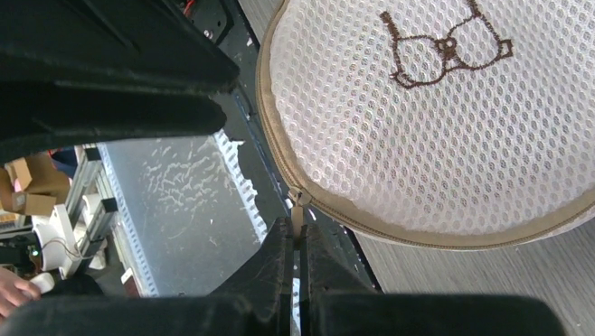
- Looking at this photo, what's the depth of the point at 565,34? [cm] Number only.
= 15.7
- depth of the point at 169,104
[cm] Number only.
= 17.4
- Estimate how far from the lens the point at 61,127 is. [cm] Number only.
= 15.3
